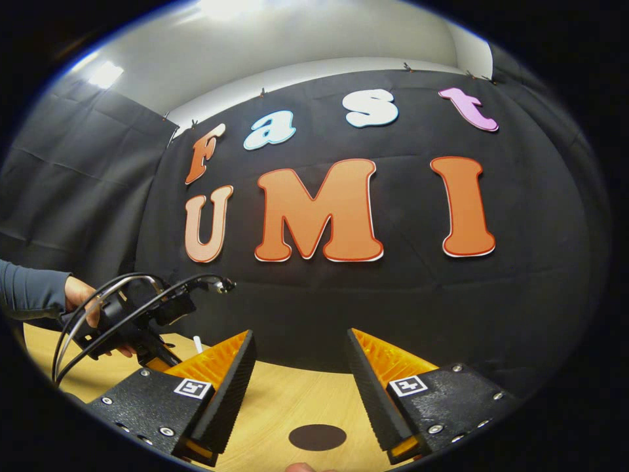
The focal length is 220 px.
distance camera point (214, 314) Somewhere near 61.6cm.
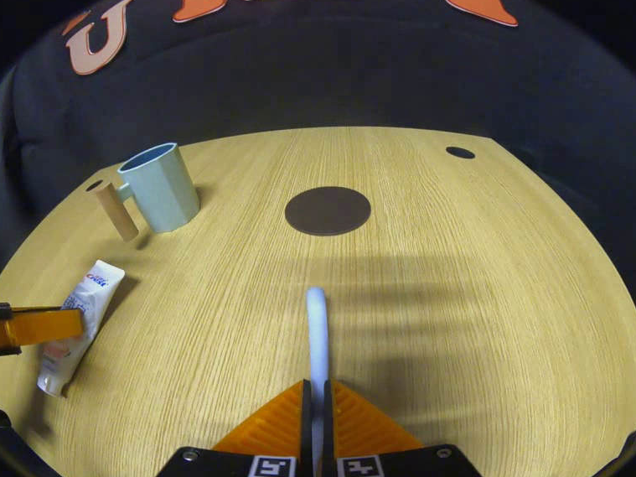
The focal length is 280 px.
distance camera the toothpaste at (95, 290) Somewhere near 17.2cm.
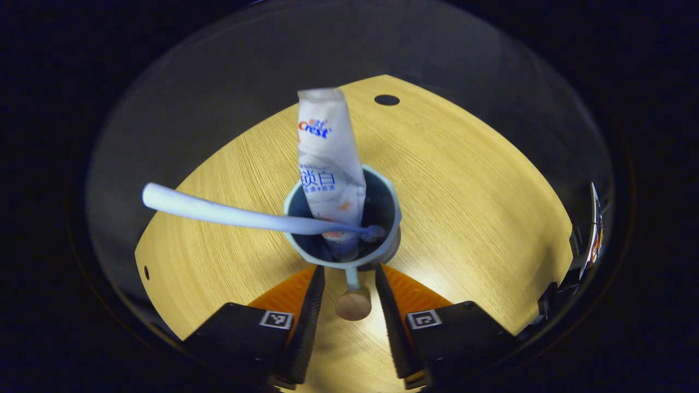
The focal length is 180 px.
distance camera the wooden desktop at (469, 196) Somewhere near 22.6cm.
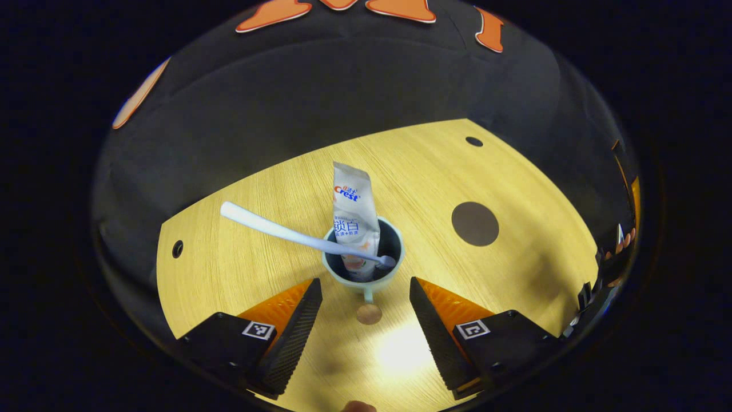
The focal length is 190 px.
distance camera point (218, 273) Somewhere near 25.7cm.
